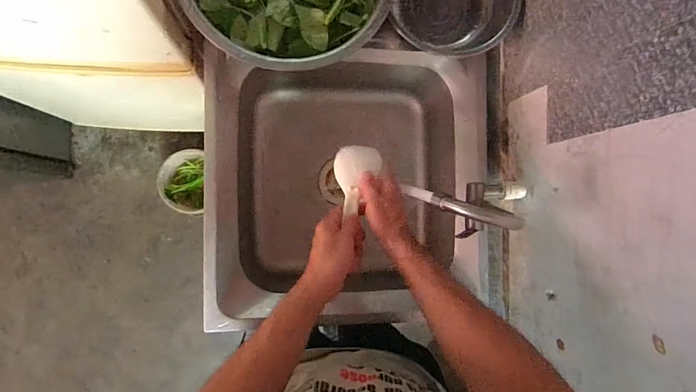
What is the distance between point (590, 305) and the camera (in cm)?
50.4

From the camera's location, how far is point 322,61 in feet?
1.960

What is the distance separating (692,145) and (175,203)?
1.335 m

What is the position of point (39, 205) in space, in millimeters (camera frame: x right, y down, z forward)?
(-1098, 34, 1349)

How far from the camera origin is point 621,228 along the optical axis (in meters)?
0.450

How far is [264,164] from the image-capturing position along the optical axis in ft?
2.674

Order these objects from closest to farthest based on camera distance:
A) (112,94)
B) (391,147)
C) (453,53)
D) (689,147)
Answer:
1. (689,147)
2. (453,53)
3. (391,147)
4. (112,94)

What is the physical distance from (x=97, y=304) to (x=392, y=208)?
1.324 metres

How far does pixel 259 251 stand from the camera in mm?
794

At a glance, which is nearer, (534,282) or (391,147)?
(534,282)

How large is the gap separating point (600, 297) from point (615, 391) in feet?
0.364

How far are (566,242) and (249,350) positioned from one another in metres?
0.453

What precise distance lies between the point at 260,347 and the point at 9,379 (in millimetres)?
1506

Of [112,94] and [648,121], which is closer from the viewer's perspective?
[648,121]

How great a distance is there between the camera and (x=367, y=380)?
44.6 centimetres

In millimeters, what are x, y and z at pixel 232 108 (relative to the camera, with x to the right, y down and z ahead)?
(-202, -153, 666)

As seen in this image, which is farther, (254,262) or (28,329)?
(28,329)

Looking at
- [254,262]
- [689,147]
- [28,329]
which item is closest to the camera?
[689,147]

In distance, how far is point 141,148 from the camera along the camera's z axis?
4.491 feet

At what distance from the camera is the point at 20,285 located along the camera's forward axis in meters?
1.355

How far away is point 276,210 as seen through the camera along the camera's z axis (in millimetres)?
827

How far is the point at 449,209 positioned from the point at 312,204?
45.0 centimetres

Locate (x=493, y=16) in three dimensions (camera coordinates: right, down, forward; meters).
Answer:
(0.256, -0.315, 0.667)
